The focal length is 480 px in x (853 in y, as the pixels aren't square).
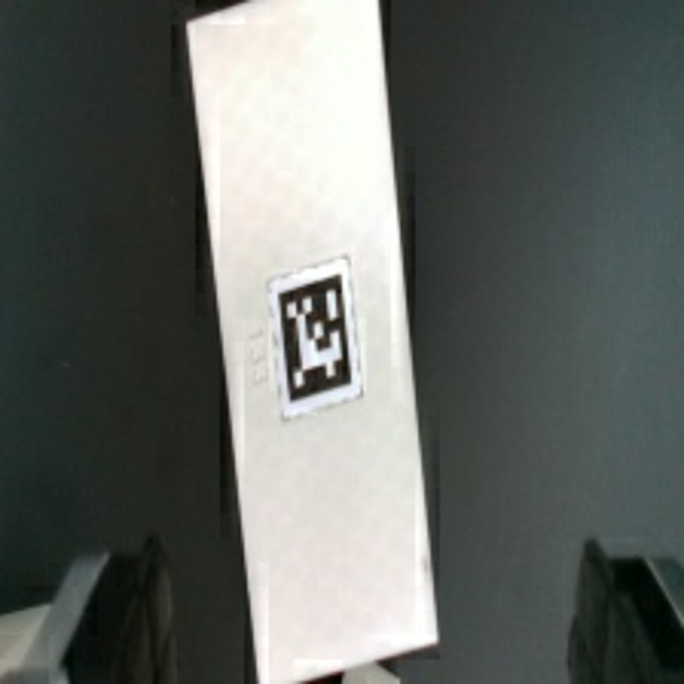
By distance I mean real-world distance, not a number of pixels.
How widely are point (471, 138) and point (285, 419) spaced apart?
0.09 m

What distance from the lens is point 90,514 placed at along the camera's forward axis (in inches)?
7.30

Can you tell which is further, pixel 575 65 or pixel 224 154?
pixel 575 65

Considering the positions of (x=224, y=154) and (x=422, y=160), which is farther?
(x=422, y=160)

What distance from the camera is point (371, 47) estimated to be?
0.15 meters

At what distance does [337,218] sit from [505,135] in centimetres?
7.1

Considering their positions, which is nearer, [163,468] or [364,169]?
[364,169]

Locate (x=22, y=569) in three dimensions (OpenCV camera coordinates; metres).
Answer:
(-0.125, 0.051, 0.187)

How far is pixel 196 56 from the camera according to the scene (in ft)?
0.48

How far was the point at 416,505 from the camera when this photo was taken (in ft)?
0.50

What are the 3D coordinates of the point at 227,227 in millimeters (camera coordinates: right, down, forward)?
(-37, -19, 150)

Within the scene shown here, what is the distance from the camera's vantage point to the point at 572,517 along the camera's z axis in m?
0.18

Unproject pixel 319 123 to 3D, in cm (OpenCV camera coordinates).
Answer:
(-0.9, -3.7, 14.8)

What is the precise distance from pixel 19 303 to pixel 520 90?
193 mm

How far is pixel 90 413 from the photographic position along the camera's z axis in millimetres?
184

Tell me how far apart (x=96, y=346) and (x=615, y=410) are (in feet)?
0.64

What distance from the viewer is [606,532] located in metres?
0.18

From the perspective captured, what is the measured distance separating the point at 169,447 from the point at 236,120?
0.08m

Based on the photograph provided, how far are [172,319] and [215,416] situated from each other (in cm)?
2.6

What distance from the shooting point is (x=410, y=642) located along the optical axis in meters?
0.15

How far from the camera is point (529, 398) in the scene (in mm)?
182
